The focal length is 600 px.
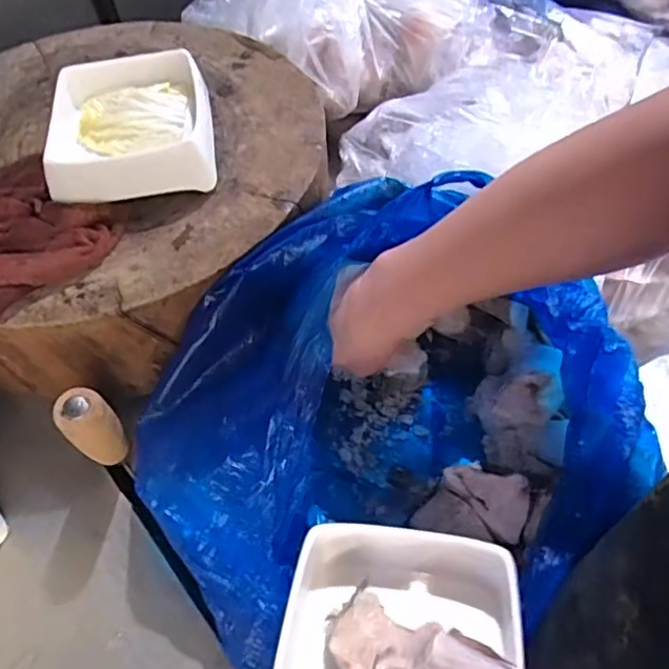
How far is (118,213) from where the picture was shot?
0.473 metres

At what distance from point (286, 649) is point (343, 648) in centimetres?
5.1

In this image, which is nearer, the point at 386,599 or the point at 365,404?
the point at 386,599

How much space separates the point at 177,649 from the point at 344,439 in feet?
0.608

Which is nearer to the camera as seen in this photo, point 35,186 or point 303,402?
point 303,402

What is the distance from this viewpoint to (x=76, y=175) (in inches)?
18.09

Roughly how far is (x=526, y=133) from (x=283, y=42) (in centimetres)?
29.9

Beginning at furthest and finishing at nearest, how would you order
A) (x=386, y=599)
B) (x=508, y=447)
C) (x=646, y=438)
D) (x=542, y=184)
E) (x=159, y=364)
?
(x=159, y=364)
(x=508, y=447)
(x=646, y=438)
(x=386, y=599)
(x=542, y=184)

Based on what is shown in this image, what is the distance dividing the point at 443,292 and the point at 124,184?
266mm

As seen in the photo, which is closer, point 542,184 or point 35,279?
point 542,184

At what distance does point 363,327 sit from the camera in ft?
1.356

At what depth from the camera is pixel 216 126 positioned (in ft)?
1.770

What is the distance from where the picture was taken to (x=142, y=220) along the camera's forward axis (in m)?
0.479

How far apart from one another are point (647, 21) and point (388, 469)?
64.4cm

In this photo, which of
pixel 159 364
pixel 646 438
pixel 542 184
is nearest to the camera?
pixel 542 184

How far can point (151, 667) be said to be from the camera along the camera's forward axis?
388 millimetres

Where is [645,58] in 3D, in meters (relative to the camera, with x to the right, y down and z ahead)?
(0.366, -0.325, 0.710)

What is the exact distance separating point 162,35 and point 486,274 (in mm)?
469

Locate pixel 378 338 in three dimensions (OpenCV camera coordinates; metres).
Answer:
(0.030, 0.003, 0.415)

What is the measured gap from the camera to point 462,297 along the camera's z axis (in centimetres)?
37.9

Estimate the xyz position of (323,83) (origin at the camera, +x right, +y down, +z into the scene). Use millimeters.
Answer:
(-11, -258, 620)

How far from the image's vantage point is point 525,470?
0.420 meters

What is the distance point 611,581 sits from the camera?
0.780ft
